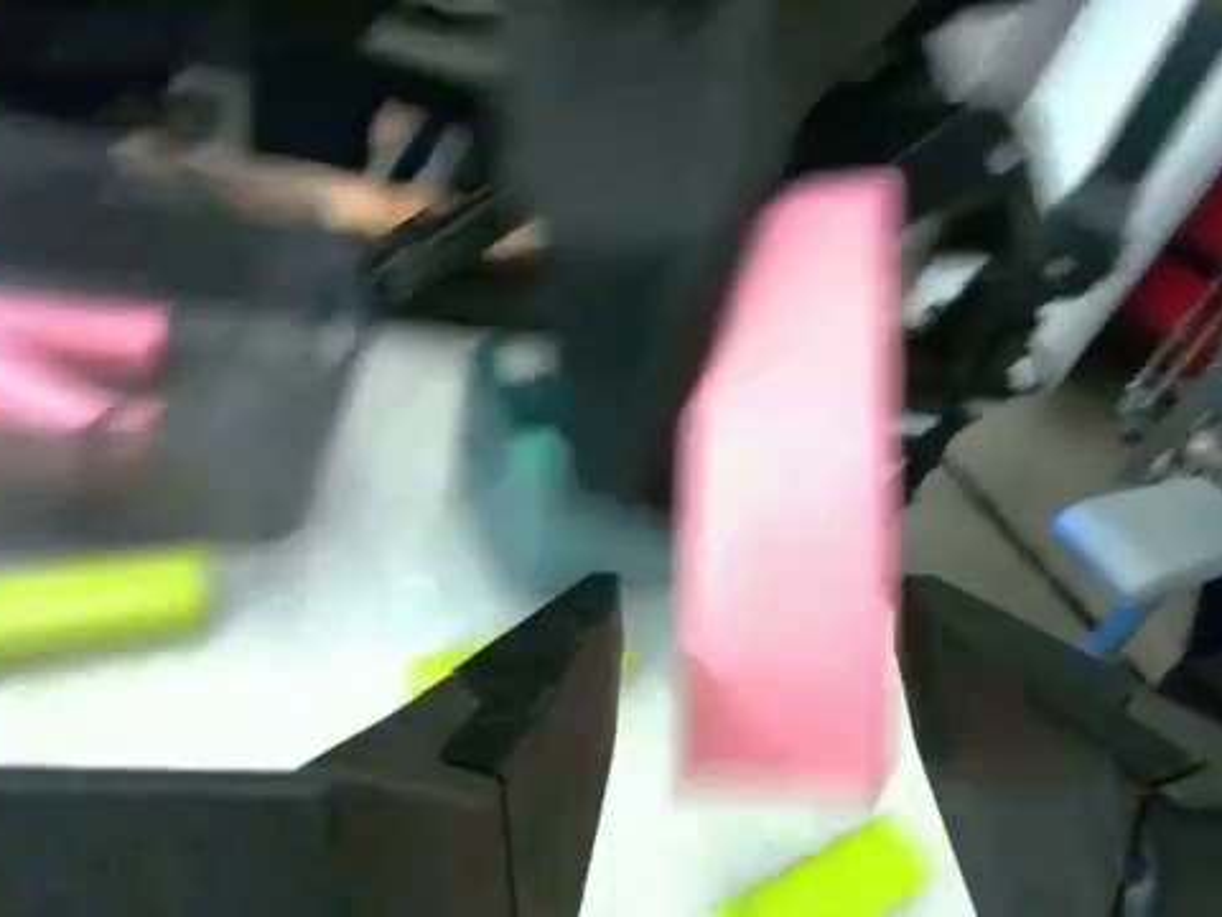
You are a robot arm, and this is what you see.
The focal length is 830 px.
**Question:** Scanning this photo from bottom to top, which of the pink bar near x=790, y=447 or the yellow block near x=864, y=877 do you reach last?
**Answer:** The pink bar.

**Question:** Is the claim 'the yellow block near x=864, y=877 is nearer the camera than the pink bar' true?
**Answer:** No.

**Question:** Which side of the image centre is crowded by the yellow block near x=864, y=877, left or right?
**Answer:** Right.

**Question:** If the yellow block near x=864, y=877 were shoved to the right across the picture, would it head toward the middle or the edge?
**Answer:** The edge.

**Question:** Cropping in from just one edge, from which edge, bottom or top, would the pink bar survive longer than the yellow block near x=864, y=877?
**Answer:** Bottom.

